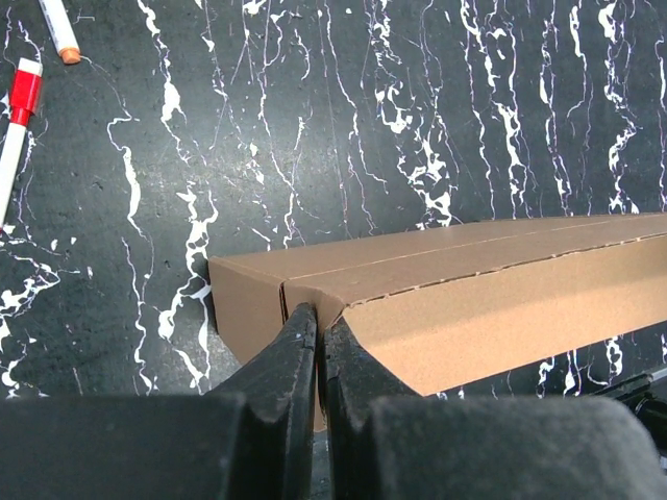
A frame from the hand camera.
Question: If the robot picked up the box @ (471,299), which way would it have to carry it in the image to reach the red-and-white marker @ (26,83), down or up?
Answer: up

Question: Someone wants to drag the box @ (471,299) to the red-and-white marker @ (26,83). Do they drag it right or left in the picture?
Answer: left

